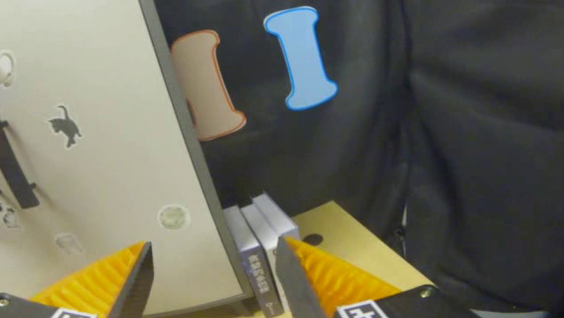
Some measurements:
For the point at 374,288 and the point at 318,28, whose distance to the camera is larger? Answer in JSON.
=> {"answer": "point at 318,28"}
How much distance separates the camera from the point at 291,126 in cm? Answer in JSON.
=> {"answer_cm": 73.7}
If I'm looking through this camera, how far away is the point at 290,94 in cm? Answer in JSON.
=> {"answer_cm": 69.9}
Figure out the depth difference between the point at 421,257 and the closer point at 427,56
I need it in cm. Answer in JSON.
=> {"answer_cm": 22.2}
